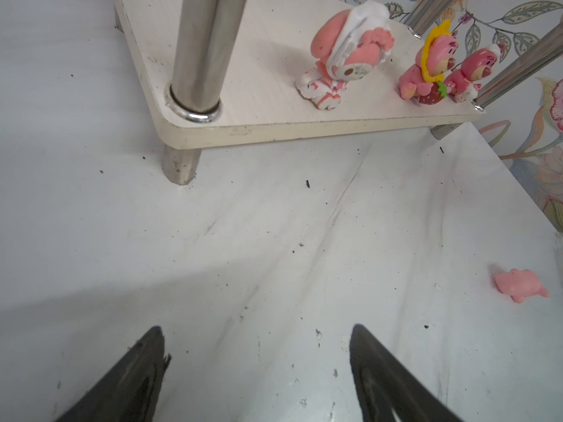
Q1. tool tip to the white-pink figurine near x=352, y=44, in tool frame
Report lengths in centimetres.
A1. right by 5.6 cm, then up by 10.3 cm, then forward by 9.7 cm

Q2. quick check: the pale pink plastic pig near x=518, y=283 left or right of the tool tip
A2. right

Q3. How much reach is still needed along the approach axis to get level with the pale pink plastic pig near x=518, y=283 in centimetres?
A3. 13.9 cm

